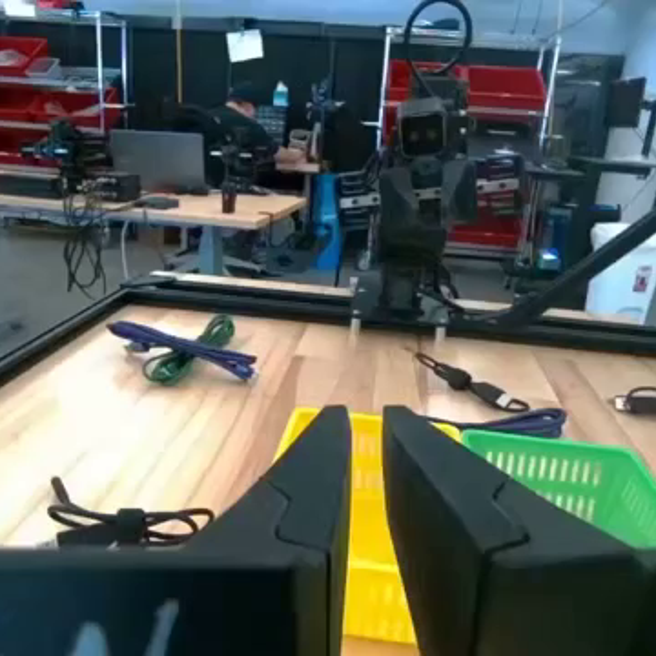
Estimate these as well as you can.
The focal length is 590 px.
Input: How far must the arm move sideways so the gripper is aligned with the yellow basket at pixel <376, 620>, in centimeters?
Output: 2 centimeters to the right
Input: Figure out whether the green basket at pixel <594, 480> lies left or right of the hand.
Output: Right
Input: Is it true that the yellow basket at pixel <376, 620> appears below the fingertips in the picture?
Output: Yes
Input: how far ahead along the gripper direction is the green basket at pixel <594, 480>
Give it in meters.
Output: 0.24 meters
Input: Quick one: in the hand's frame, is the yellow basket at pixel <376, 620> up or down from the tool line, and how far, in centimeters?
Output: 17 centimeters down
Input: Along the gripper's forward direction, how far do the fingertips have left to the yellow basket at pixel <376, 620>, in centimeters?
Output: 13 centimeters
